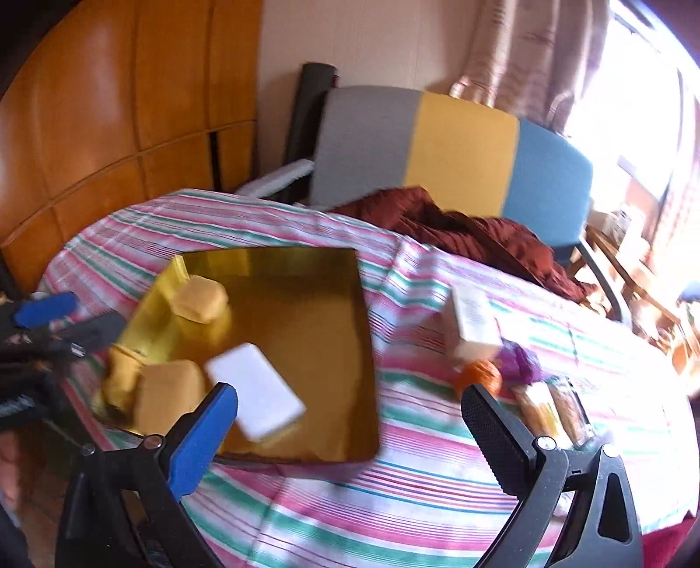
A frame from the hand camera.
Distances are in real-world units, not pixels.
Between the spot at (521, 341) and the spot at (464, 448), the distance is 196 millimetres.
Comparing the spot at (464, 448) with the spot at (521, 341), the object at greater depth is the spot at (521, 341).
The straight-line distance between the spot at (257, 421) and the spot at (423, 258) is 391 millimetres.
From the camera's viewpoint, the farther of the spot at (426, 330) and the spot at (423, 258) is the spot at (423, 258).
From the lens, the spot at (502, 275) is about 456 millimetres away.
